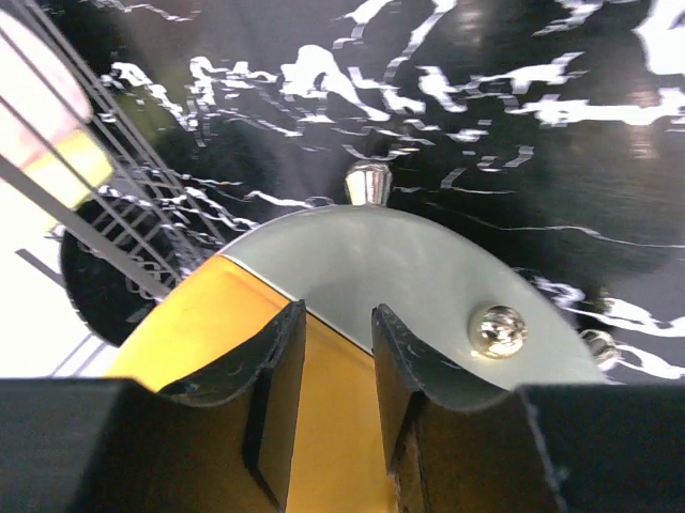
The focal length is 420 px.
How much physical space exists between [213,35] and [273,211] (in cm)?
12.8

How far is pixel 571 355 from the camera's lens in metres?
0.188

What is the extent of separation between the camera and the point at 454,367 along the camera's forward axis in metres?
0.089

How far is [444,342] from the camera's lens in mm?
176

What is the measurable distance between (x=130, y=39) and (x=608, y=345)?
334 millimetres

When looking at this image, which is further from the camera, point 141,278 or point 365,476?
point 141,278

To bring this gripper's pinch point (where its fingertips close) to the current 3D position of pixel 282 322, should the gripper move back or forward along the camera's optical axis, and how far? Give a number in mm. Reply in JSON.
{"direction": "back", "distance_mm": 28}

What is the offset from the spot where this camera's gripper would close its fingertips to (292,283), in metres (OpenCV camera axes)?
(-0.018, -0.010, 0.014)

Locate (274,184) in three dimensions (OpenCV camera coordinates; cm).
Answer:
(-4.8, -5.2, 28.6)

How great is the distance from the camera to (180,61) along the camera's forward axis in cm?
24.1

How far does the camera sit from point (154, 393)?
0.129 ft

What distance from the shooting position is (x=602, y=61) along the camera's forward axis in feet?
0.448

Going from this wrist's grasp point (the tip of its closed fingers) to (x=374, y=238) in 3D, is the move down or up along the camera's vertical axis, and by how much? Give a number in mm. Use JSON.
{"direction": "up", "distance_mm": 28}

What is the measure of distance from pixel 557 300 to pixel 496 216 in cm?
6.6

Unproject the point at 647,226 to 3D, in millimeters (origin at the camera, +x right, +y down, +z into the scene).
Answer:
(126, -14, 172)

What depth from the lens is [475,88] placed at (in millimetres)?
165

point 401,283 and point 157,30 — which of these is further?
point 157,30

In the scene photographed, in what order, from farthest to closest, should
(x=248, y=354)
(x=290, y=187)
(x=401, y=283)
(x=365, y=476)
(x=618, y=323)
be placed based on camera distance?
(x=290, y=187), (x=618, y=323), (x=401, y=283), (x=365, y=476), (x=248, y=354)

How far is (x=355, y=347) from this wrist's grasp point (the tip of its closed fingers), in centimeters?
1.8

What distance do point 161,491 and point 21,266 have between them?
55.5 centimetres

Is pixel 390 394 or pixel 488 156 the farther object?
pixel 488 156

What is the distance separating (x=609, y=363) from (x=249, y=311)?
217 mm

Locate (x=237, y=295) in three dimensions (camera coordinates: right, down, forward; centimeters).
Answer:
(-4.0, 1.3, 15.6)

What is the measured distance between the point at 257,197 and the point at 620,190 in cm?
22.7

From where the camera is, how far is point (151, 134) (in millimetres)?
318

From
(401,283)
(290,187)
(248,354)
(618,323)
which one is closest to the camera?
(248,354)

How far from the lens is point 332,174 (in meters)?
0.248
